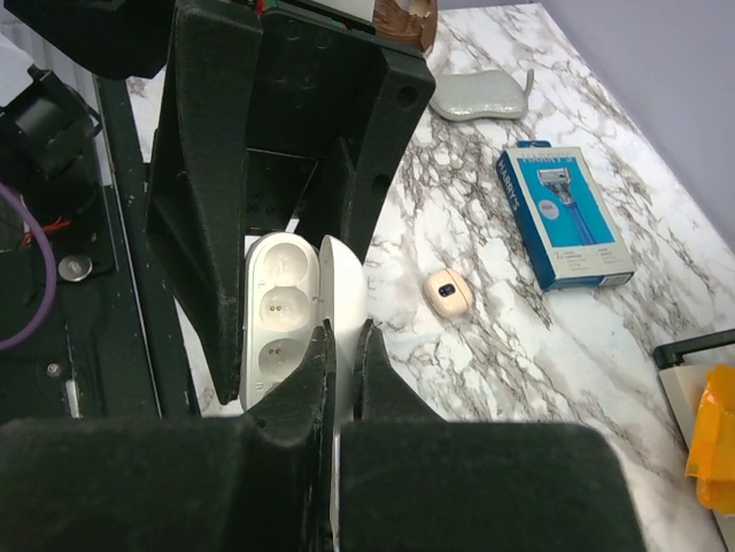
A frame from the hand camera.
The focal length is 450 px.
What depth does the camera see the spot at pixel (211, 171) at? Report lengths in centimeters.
Looks like 13.8 centimetres.

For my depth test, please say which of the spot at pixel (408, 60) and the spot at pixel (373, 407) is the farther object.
The spot at pixel (408, 60), by depth.

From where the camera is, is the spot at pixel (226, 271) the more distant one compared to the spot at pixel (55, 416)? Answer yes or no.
no

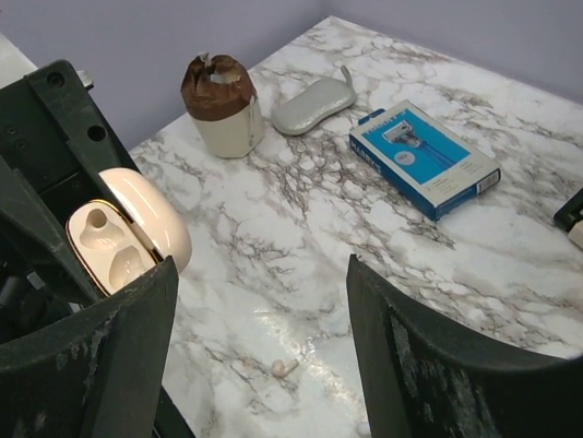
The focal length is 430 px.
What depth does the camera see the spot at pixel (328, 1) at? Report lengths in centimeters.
Looks like 93.8 centimetres.

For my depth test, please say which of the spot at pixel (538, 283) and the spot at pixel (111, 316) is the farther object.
The spot at pixel (538, 283), by depth.

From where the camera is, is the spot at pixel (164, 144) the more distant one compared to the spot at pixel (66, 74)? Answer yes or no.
yes

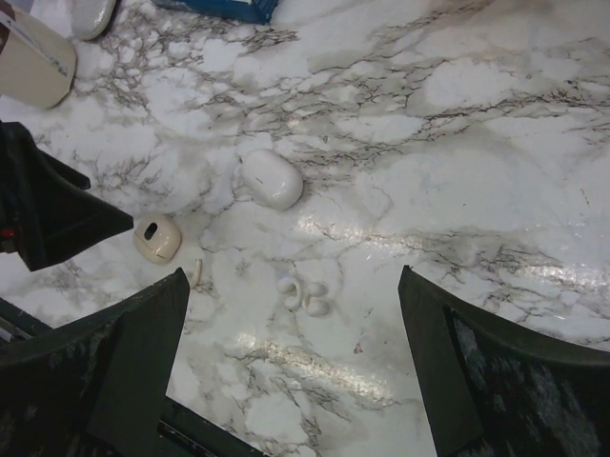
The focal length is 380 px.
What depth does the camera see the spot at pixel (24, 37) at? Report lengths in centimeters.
Looks like 45.5 centimetres.

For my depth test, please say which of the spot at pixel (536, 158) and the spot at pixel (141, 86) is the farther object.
The spot at pixel (141, 86), by depth.

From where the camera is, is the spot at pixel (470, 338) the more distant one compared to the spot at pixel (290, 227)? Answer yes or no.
no

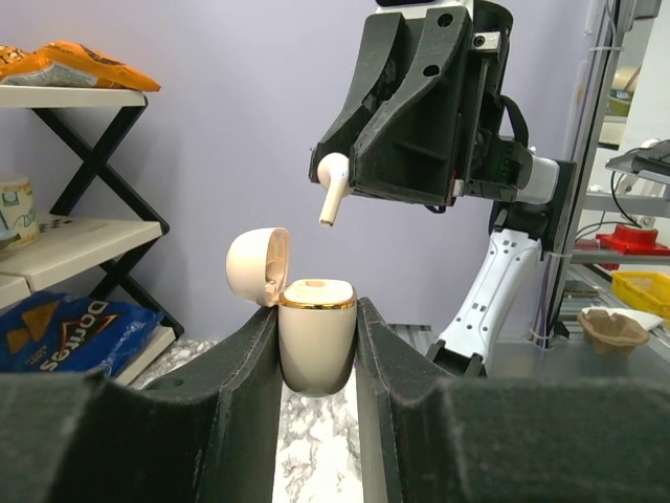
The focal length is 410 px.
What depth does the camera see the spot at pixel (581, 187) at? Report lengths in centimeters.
Looks like 67.2 centimetres.

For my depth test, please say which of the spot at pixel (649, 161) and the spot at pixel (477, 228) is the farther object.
The spot at pixel (477, 228), by depth.

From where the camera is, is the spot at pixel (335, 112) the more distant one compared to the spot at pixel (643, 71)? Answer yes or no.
no

